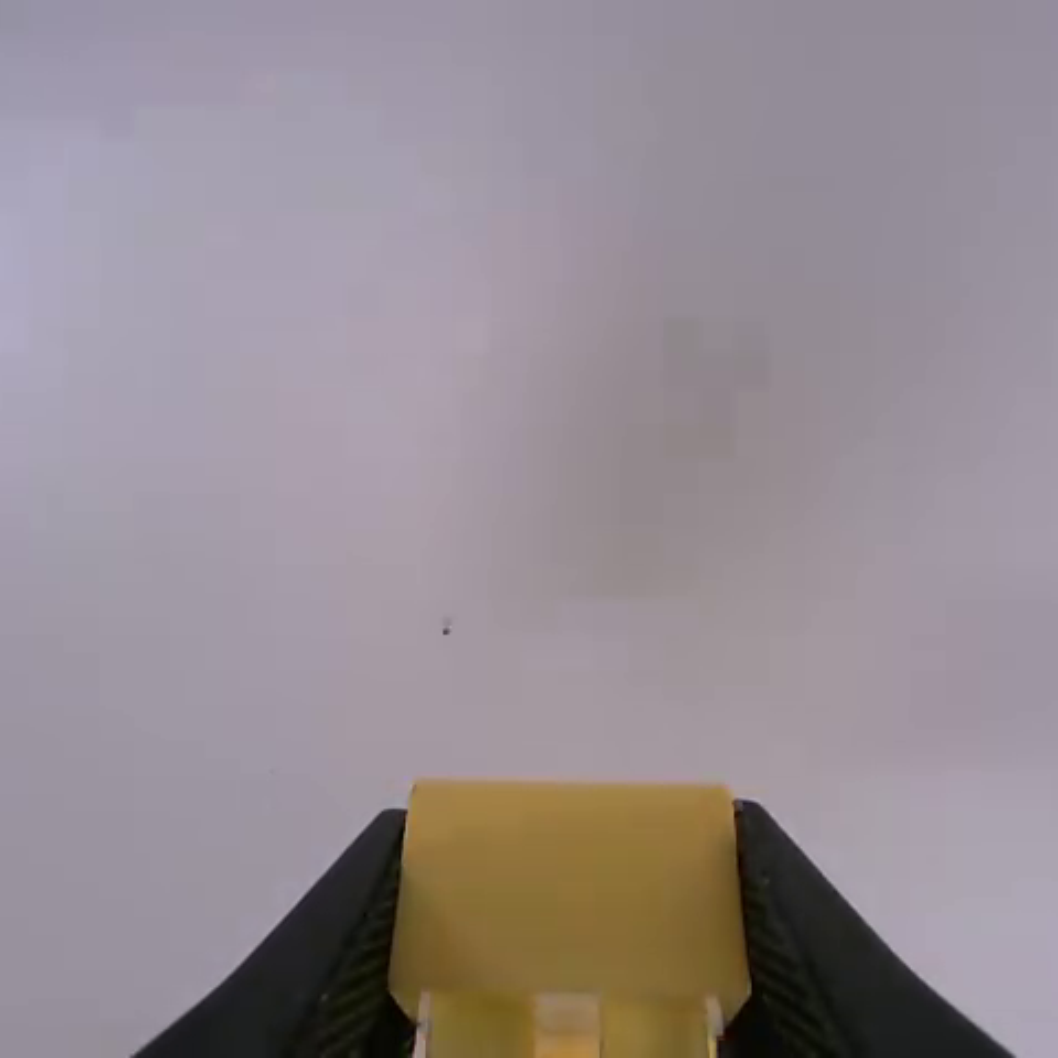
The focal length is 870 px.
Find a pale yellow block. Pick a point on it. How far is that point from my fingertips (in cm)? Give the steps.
Where the fingertips would meet: at (566, 856), depth ≈ 9.5 cm
Pale yellow block: at (541, 887), depth ≈ 8.2 cm
Forward = object depth − fingertip depth = 8.2 − 9.5 = -1.3 cm
Right of the fingertips ≈ -0.3 cm
Down from the fingertips ≈ -0.2 cm
Straight-line distance = √(forward² + right² + down²) = √((-1.3)² + (-0.3)² + (-0.2)²) = 1.3 cm
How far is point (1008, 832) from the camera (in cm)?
18.8
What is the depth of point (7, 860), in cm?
20.7
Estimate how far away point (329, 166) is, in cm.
15.9
